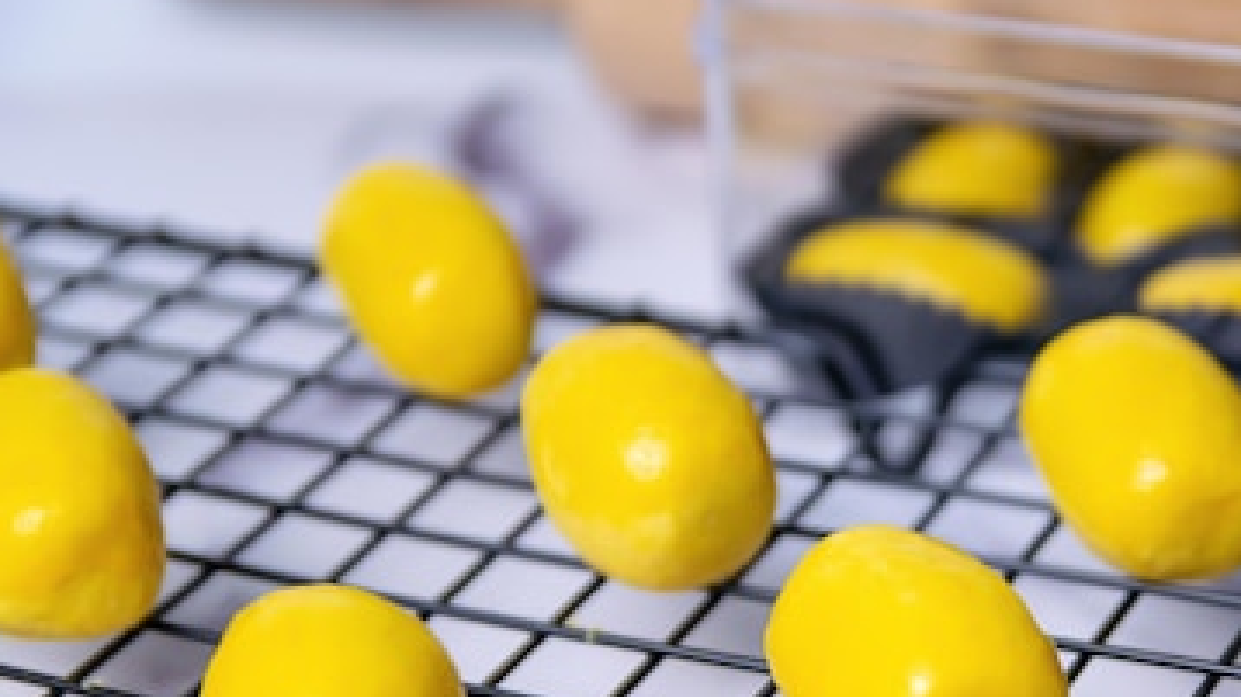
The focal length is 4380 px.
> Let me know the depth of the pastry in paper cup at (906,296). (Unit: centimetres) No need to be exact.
54 centimeters.
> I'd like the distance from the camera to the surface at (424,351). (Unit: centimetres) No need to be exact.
51 centimeters.
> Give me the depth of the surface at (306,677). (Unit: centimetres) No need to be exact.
42 centimeters.
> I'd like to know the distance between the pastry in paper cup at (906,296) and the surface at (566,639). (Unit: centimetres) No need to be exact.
8 centimeters.
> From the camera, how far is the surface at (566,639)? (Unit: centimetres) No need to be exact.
47 centimeters.
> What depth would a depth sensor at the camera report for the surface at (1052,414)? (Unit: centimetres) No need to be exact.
47 centimeters.
